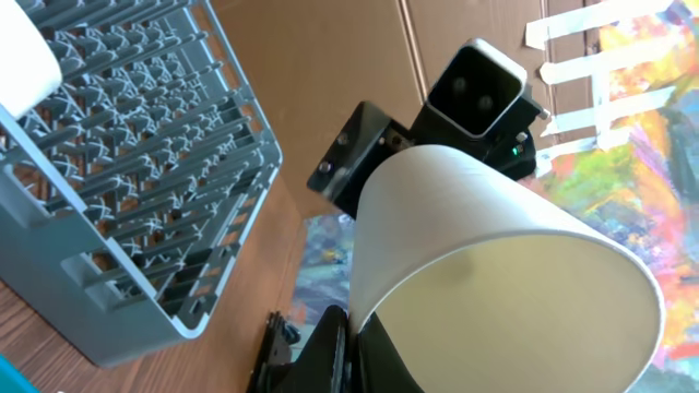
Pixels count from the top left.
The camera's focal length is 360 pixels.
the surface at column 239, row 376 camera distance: 55.6 centimetres
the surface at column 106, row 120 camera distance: 41.0 centimetres
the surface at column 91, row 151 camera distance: 39.1 centimetres
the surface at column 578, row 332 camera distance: 10.7 centimetres
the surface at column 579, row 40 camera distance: 88.6 centimetres
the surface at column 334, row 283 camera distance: 115.4 centimetres
